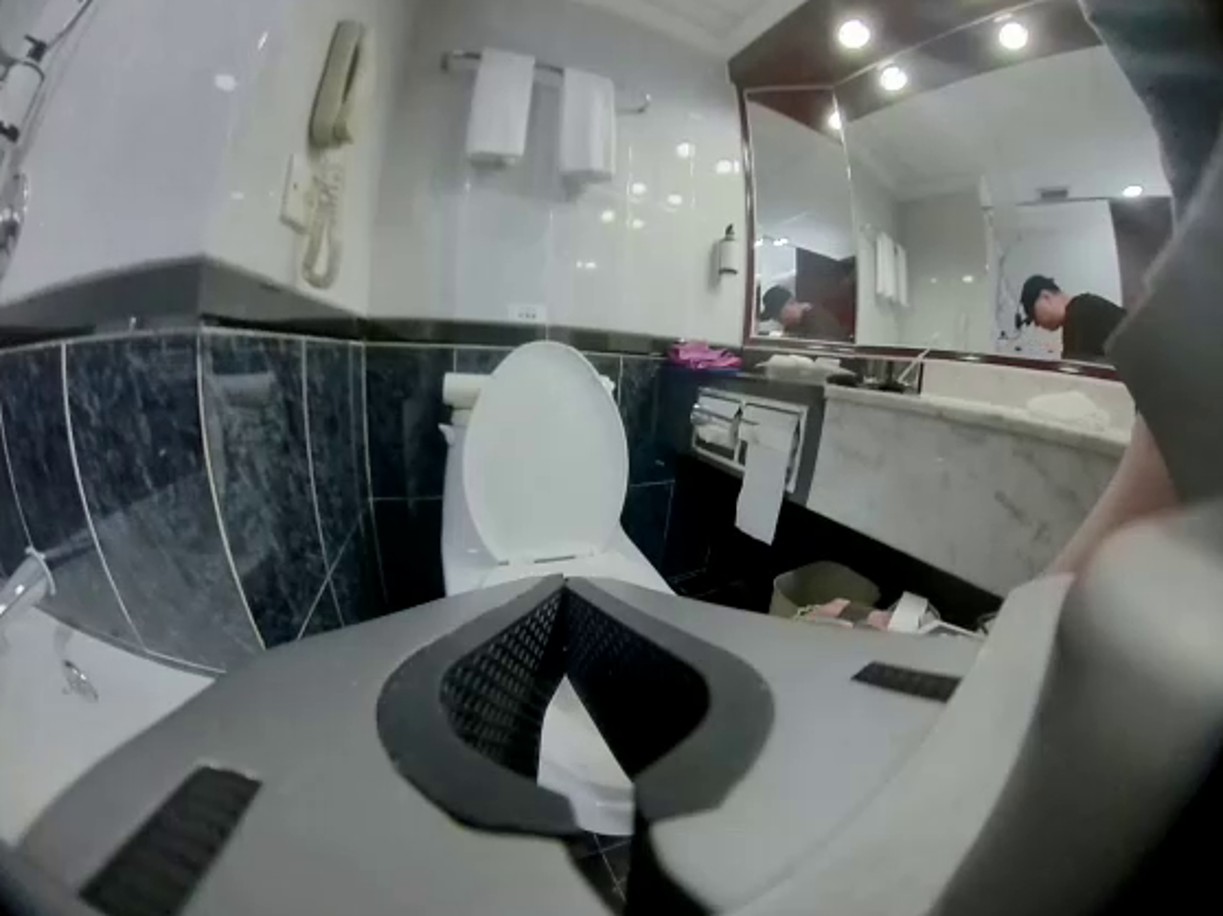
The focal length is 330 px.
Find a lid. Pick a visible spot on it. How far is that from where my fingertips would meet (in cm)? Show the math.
Where the fingertips would meet: at (590, 563), depth ~ 11.0 cm
Lid: at (549, 448), depth ~ 69.3 cm
Forward = object depth - fingertip depth = 69.3 - 11.0 = 58.3 cm
Right of the fingertips ~ -4.7 cm
Down from the fingertips ~ 2.5 cm
Distance = sqrt(forward**2 + right**2 + down**2) = sqrt(58.3**2 + (-4.7)**2 + 2.5**2) = 58.5 cm
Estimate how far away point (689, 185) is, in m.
0.925
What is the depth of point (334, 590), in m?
0.483
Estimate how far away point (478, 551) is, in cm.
64.5
